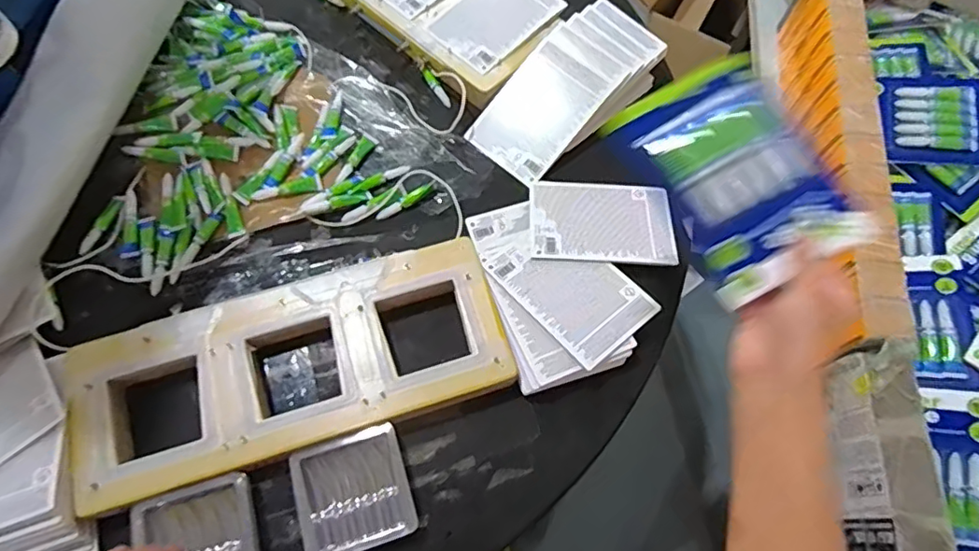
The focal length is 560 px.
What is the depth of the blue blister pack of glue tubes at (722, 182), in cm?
41.6
